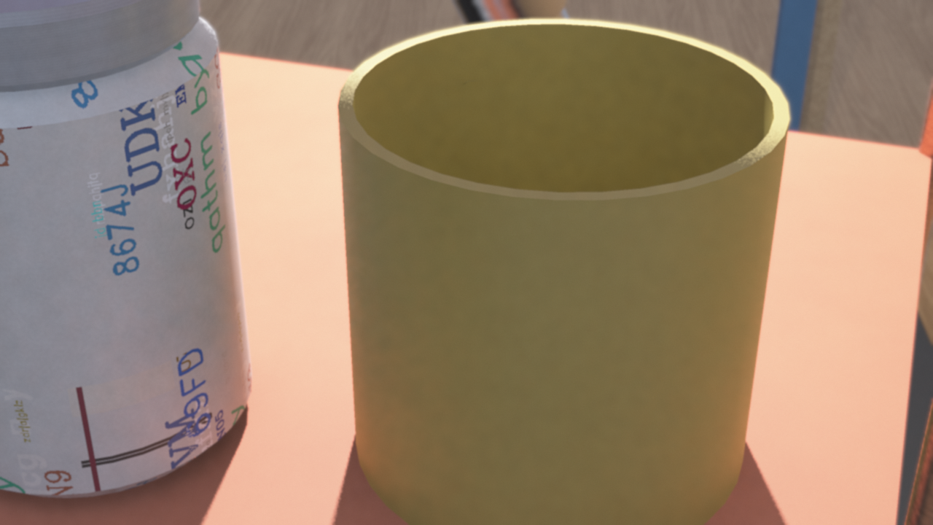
Input: How far off is point (59, 152) from whoever took this picture? Reply in plain English.
Output: Roughly 9.5in.
Input: The mug at (553, 293) — depth? Reply in plain English.
Output: Approximately 9.3in.
Input: What's the z-distance of point (224, 12) from the camera? Reply in plain English.
Output: Point (224, 12) sits about 163.4in away.
Input: Work out how far point (659, 477) is from the camera's viewpoint. Reply in plain English.
Output: 10.4in from the camera.
Input: Can you tell me whether point (186, 43) or point (793, 119) is closer to the camera? Reply in plain English.
Output: Point (186, 43), I think.
